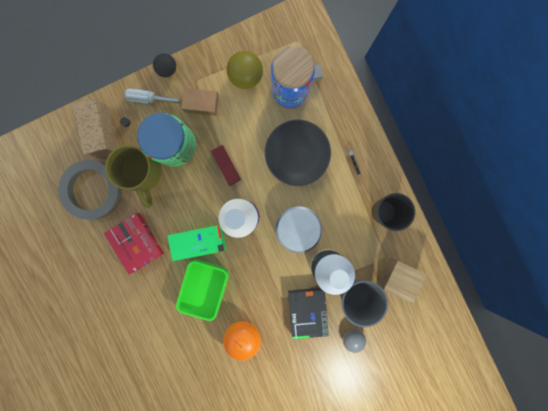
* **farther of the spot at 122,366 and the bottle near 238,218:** the spot at 122,366
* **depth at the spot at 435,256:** 85.2 cm
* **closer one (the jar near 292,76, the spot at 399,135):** the jar near 292,76
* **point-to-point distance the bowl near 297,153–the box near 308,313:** 29.6 cm
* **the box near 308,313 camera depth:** 82.1 cm
